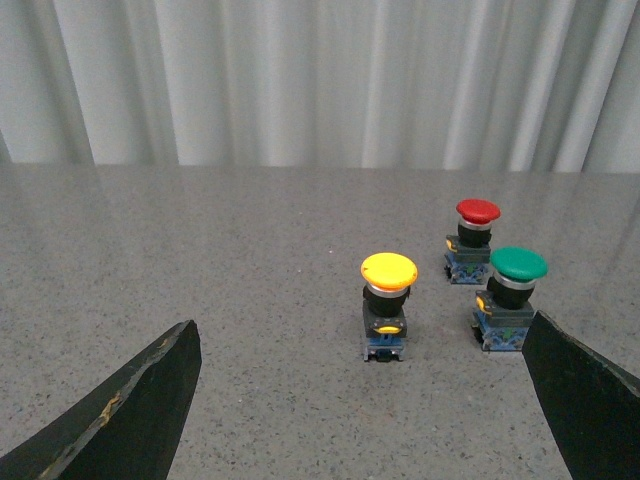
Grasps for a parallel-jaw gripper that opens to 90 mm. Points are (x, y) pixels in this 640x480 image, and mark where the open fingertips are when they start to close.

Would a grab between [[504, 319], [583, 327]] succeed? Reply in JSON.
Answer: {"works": false, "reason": "slips"}

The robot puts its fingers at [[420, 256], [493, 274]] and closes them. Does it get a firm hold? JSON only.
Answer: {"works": false, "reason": "finger_hits_object"}

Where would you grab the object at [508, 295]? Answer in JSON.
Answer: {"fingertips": [[468, 282], [553, 306]]}

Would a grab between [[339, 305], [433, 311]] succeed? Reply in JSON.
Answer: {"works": true}

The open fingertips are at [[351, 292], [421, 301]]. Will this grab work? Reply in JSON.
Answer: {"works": true}

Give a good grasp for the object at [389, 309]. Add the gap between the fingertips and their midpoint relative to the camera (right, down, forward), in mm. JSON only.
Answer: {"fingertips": [[344, 297], [427, 308]], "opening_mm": 59, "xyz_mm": [48, 41, 289]}

